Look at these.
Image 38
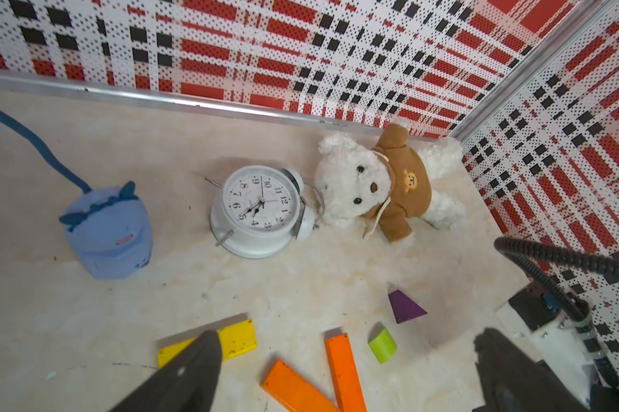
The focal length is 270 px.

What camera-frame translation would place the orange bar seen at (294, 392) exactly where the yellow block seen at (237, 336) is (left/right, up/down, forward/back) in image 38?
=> 62 millimetres left; 58 millimetres up; 0 millimetres forward
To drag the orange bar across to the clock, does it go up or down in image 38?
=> up
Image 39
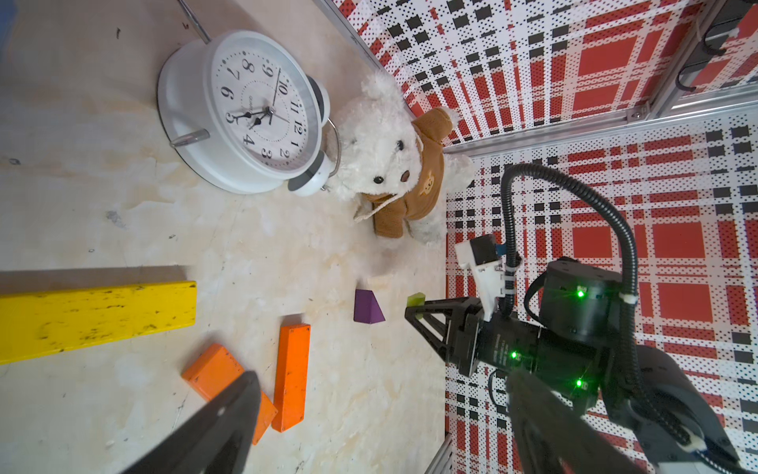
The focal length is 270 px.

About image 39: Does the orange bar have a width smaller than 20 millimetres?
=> no
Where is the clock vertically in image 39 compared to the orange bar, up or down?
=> up
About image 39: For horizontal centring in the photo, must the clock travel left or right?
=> right
